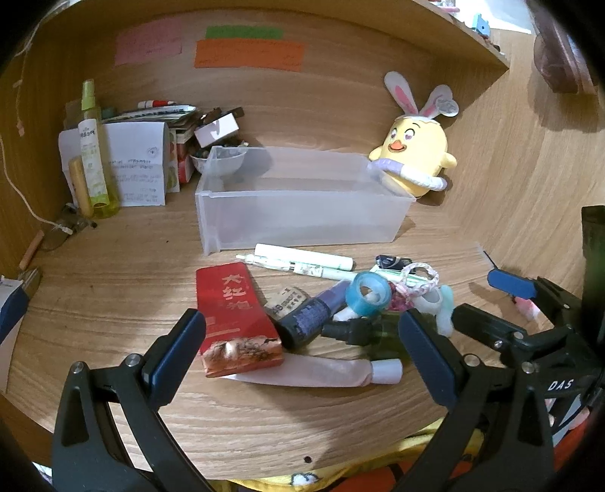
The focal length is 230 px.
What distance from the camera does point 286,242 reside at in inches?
10.68

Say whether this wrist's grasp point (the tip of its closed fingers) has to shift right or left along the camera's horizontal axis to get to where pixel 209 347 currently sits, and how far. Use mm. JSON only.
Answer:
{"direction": "left", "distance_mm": 60}

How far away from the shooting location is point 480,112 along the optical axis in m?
0.297

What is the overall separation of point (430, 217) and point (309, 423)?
412 mm

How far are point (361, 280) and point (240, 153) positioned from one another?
261 mm

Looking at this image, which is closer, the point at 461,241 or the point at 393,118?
the point at 461,241

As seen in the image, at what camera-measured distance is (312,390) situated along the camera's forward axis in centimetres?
15.0

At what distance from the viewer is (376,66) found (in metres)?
0.370

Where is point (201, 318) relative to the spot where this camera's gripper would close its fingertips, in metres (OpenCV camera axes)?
(-0.048, 0.000, -0.031)

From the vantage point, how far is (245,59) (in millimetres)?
321

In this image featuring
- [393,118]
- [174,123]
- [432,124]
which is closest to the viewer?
[174,123]

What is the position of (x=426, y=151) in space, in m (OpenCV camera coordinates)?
(0.232, -0.176, 0.365)

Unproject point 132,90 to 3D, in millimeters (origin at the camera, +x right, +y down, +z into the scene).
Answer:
(-331, -302, 285)

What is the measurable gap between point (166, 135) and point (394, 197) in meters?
0.322

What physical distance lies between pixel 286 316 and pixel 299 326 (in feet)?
0.046

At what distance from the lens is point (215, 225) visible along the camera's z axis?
227 mm

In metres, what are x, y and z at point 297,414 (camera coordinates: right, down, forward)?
(-0.004, 0.120, 0.134)

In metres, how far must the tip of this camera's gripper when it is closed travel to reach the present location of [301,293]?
0.082

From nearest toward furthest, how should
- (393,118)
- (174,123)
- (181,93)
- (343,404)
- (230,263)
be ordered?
(343,404)
(230,263)
(174,123)
(181,93)
(393,118)

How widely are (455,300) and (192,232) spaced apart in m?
0.345

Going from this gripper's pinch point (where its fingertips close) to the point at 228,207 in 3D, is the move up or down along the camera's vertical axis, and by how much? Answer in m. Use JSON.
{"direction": "up", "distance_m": 0.072}

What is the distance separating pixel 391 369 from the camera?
148 mm

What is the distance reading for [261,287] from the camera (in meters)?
0.225

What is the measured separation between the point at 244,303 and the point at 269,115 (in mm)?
377

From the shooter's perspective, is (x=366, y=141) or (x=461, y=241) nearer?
(x=461, y=241)

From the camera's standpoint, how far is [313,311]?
179 millimetres

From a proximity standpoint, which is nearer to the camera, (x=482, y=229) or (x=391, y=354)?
(x=391, y=354)
